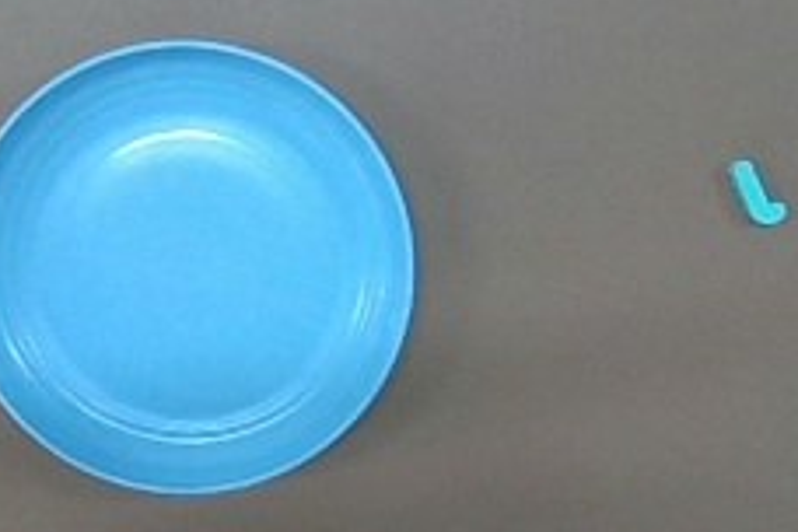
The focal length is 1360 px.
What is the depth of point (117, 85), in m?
0.583
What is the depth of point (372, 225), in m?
0.592
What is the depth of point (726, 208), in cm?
61.1
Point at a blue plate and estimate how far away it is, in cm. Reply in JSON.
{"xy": [180, 267], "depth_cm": 60.1}
